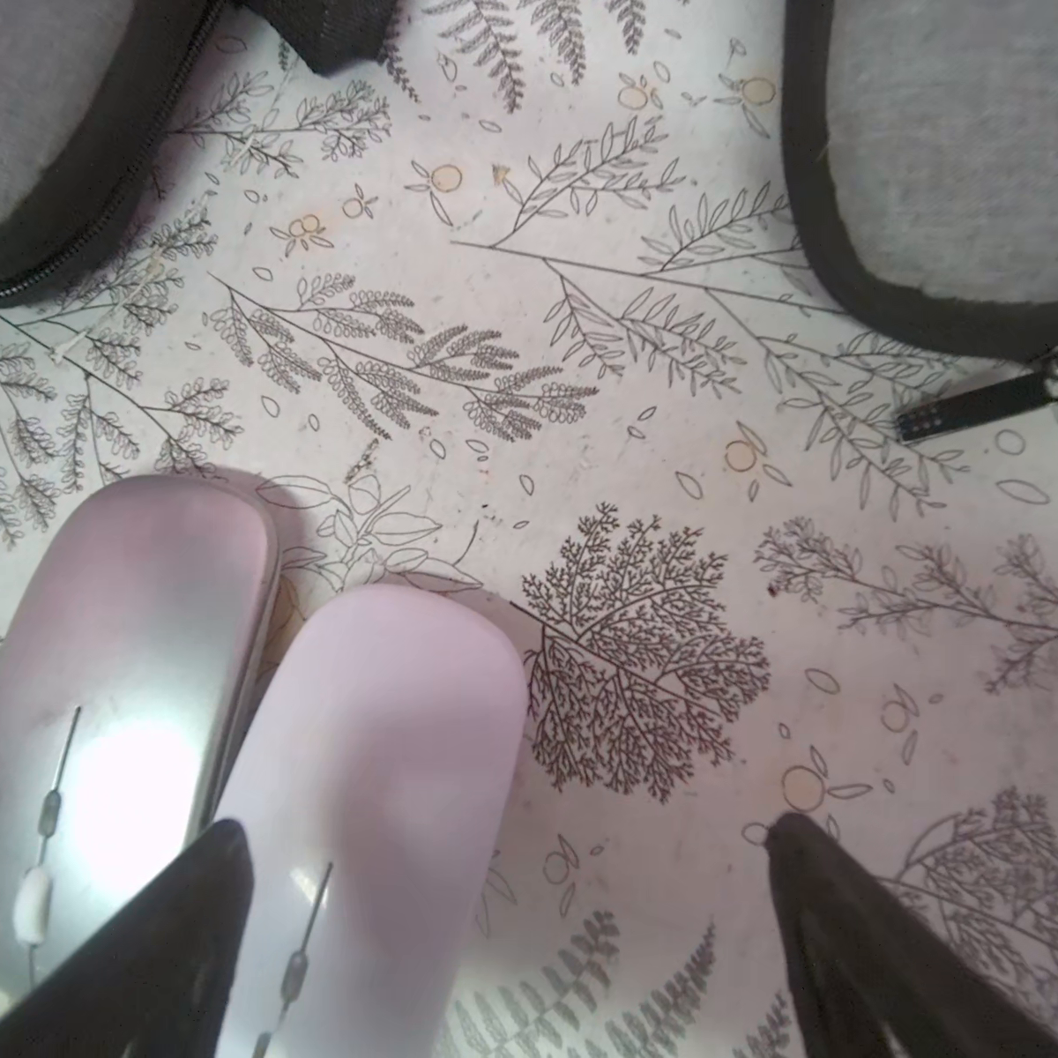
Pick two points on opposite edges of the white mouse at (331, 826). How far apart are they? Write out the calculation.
True span ≈ 5.7 cm
Edge pixels: (222, 797), (486, 869)
Apparent span = √((486 - 222)² + (869 - 797)²) = 274 px
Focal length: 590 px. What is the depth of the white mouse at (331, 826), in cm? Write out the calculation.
Depth = focal length · true span / apparent span = 590 · 5.7 / 274 = 12.3 cm
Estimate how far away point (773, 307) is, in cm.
15.5
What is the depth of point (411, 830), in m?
0.119
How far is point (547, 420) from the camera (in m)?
0.155
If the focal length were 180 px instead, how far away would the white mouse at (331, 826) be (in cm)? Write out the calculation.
Depth = focal length · true span / apparent span = 180 · 5.7 / 274 = 3.7 cm
